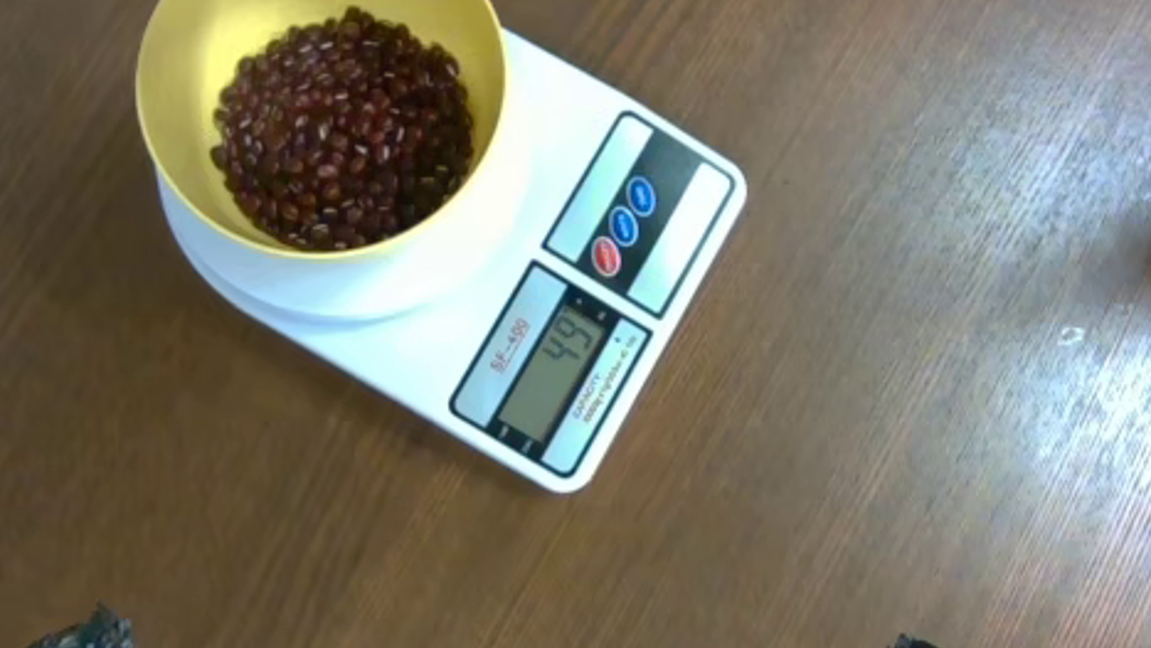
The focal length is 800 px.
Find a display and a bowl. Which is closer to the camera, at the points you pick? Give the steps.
Display: at (531, 407), depth ≈ 31.0 cm
Bowl: at (220, 18), depth ≈ 27.9 cm
Comparison: 27.9 < 31.0
Closer to the camera: bowl
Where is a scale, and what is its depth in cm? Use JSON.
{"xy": [504, 326], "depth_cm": 31.0}
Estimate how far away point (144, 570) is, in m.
0.318
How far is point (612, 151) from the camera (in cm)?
32.2
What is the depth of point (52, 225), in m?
0.336
